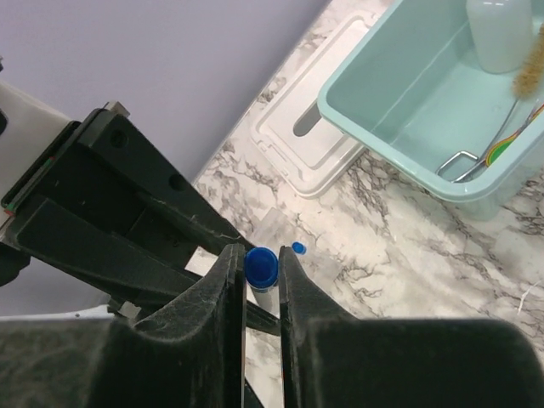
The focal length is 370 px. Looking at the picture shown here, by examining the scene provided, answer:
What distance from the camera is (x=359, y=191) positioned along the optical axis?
506mm

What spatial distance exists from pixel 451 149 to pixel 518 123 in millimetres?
74

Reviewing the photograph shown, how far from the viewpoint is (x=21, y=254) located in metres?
0.25

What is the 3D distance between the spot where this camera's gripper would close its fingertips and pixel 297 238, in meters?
0.39

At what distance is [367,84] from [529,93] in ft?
0.60

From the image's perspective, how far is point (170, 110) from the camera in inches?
26.66

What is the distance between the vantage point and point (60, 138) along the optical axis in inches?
6.49

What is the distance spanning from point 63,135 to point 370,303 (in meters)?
0.38

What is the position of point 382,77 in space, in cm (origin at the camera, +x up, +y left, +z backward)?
(15.0, -13.2, -43.7)

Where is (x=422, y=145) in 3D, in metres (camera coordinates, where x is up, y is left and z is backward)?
(0.075, -0.194, -0.471)

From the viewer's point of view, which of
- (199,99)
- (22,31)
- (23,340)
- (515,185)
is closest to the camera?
(23,340)

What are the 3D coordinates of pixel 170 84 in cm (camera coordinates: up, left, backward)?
(21.1, 17.9, -65.3)

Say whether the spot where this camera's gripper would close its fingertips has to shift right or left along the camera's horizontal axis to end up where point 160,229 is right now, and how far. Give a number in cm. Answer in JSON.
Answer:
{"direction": "left", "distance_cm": 5.6}

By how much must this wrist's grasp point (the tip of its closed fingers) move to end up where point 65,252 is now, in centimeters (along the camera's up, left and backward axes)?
(0.0, 8.1, -0.1)

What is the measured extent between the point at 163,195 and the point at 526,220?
1.240 feet

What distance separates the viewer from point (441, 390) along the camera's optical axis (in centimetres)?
3.0

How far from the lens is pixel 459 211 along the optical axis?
1.378ft

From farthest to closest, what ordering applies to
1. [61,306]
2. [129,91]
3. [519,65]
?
[61,306], [129,91], [519,65]

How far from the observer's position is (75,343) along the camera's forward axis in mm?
33

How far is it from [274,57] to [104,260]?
0.67 meters

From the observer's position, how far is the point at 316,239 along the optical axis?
1.700 feet

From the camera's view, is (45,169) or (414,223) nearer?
(45,169)

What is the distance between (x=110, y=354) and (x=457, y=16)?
0.53 m

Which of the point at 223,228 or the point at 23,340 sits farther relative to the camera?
the point at 223,228

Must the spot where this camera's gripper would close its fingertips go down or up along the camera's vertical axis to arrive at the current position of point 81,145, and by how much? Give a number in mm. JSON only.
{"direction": "up", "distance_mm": 45}

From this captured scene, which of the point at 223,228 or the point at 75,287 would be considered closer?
the point at 223,228

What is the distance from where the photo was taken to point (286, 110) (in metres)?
0.62
